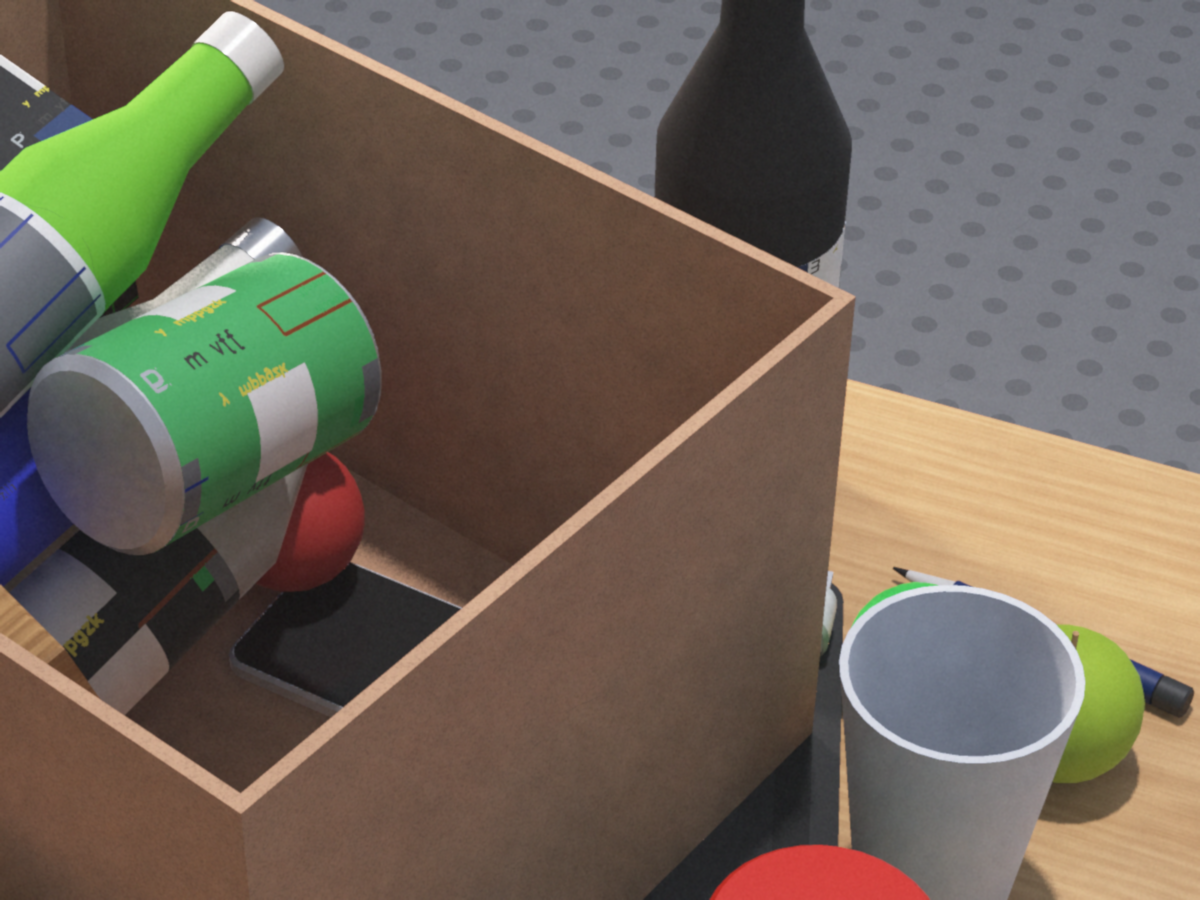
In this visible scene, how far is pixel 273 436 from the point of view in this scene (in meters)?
0.97

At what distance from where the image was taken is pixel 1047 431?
7.477 ft

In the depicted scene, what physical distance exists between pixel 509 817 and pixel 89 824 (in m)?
0.14

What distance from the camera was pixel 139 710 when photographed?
3.637 ft

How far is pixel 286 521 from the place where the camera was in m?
1.08

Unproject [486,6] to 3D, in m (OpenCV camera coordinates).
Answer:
(-0.110, -0.429, 2.728)

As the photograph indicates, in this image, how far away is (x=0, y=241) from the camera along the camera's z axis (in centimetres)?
96.2

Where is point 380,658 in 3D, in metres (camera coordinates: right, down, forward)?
(-0.087, 0.083, 1.121)

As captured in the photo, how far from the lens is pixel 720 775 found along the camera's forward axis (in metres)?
1.05

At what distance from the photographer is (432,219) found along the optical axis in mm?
1084

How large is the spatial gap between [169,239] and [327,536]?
176 millimetres

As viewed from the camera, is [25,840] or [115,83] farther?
[115,83]

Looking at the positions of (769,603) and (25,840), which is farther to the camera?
(769,603)

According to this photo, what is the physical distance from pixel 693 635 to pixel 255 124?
0.30m

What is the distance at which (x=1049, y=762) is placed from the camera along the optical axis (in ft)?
3.21

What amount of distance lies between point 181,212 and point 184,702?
0.22 meters

